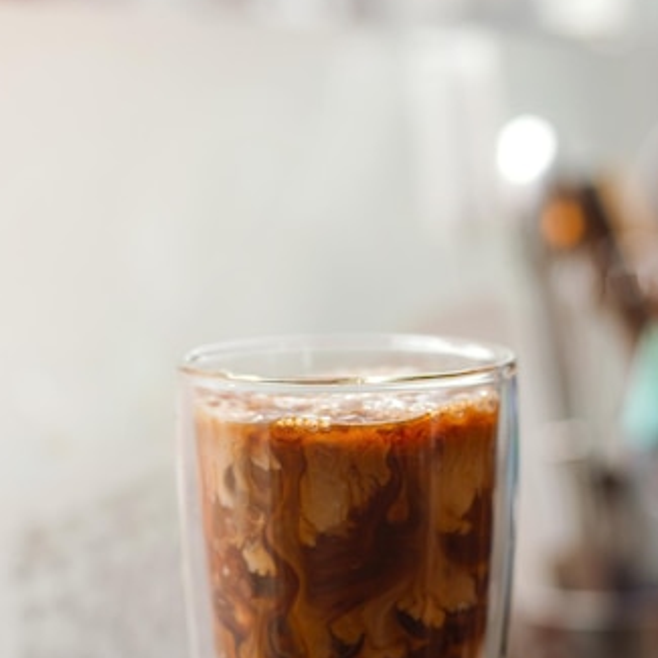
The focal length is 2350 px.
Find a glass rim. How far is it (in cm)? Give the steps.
Pixel: (349, 347)
Opposite edges: (179, 367), (515, 359)
Apparent size = √((515 - 179)² + (367 - 359)²) = 336 px
Real size ≈ 8.6 cm
Distance from the camera = focal length × real size / apparent size = 2350 × 8.6 / 336 = 60.1 cm
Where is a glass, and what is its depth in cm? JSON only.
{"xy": [351, 610], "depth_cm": 54.9}
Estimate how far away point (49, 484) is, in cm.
71.8
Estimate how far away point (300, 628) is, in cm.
55.3
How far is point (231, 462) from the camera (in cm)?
55.6
